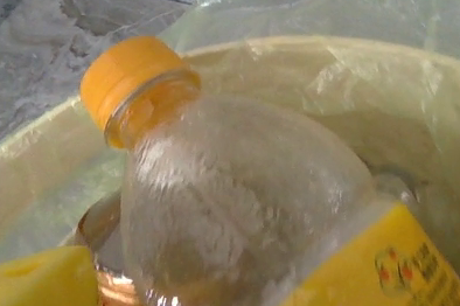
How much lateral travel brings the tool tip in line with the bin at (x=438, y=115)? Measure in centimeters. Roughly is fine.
right 4
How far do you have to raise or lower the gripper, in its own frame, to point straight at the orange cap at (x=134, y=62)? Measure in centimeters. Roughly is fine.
up 3
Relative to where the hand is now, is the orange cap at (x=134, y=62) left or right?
left
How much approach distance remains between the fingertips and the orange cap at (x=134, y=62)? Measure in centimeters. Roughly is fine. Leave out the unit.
5
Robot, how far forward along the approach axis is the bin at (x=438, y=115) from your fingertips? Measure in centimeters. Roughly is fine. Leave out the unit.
5
